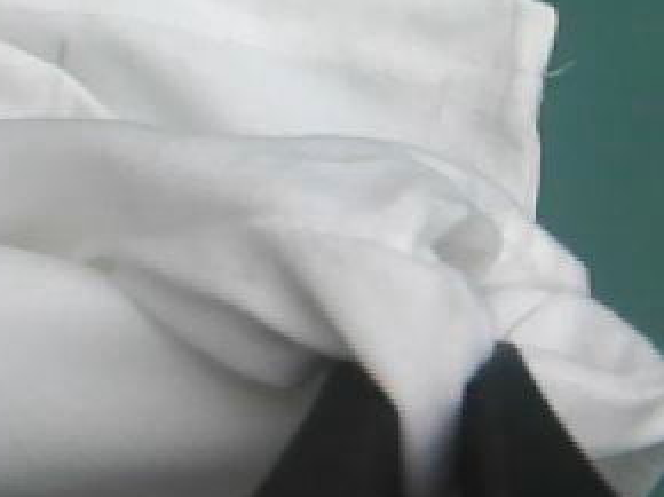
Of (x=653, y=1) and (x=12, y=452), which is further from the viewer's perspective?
(x=653, y=1)

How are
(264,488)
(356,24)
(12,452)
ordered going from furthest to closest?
(356,24) > (12,452) > (264,488)

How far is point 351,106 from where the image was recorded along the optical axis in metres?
0.251

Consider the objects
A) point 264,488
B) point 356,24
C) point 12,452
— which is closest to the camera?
point 264,488

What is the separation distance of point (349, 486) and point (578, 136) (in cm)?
18.8

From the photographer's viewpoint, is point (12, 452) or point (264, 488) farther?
point (12, 452)

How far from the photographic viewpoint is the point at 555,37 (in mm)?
265

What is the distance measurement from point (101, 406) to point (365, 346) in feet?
0.113

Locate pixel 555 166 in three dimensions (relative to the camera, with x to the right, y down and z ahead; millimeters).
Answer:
(53, -19, 264)

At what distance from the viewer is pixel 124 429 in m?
0.126

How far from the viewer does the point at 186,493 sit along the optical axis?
13.1cm

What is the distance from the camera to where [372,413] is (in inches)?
4.05

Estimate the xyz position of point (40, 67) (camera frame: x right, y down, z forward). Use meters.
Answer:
(-0.063, -0.039, 0.246)

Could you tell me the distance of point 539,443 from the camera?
96 mm

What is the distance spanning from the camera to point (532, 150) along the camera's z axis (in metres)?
0.258

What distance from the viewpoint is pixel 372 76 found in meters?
0.254

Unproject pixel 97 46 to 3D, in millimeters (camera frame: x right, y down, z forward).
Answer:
(-51, -44, 247)

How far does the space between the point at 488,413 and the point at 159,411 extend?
0.041m

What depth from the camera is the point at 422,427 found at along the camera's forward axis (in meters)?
0.105

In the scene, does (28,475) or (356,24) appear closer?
(28,475)

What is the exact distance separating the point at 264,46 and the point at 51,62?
46 mm

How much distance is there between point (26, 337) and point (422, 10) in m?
0.153

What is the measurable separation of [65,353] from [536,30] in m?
0.165
